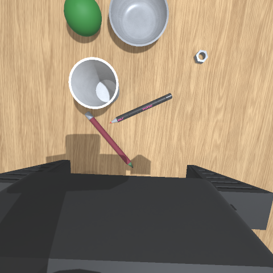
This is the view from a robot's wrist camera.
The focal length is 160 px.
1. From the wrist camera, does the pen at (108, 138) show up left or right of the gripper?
Measured against the claw, the pen at (108, 138) lies left.
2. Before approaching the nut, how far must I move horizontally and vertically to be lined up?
To line the gripper up with the nut, it should move 12.5 centimetres right and 14.5 centimetres up.
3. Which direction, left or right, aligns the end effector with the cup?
Relative to the end effector, the cup falls on the left.
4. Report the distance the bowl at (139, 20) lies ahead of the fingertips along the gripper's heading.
To be level with the bowl, the gripper must still advance 18.2 centimetres.
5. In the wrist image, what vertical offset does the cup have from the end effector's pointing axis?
Relative to where the jaws point in the wrist view, the cup is 9.4 centimetres up.
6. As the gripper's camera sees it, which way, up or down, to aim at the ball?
To line up on the ball, the camera view shows the gripper should go up.
